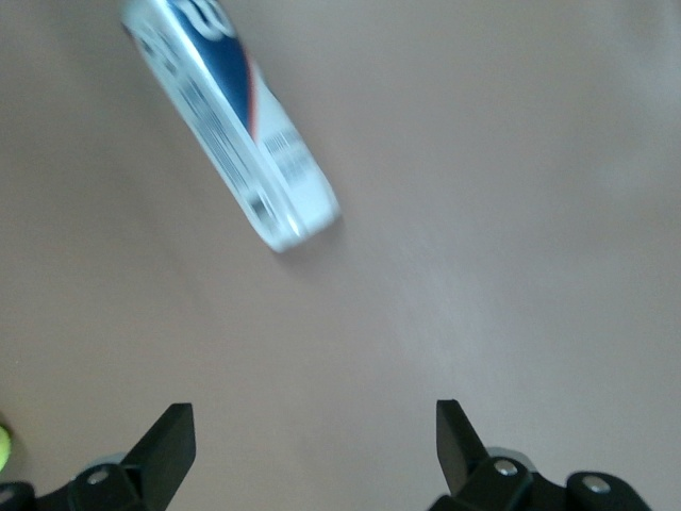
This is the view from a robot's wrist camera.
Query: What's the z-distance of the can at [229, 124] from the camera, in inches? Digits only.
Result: 12.8
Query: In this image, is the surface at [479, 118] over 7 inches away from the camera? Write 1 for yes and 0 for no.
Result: 1
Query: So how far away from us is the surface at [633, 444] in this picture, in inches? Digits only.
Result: 17.0
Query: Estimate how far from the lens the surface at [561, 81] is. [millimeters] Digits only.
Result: 362
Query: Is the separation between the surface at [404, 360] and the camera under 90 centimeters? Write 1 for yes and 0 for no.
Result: 1
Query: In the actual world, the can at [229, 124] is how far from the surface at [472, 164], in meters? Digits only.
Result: 0.217
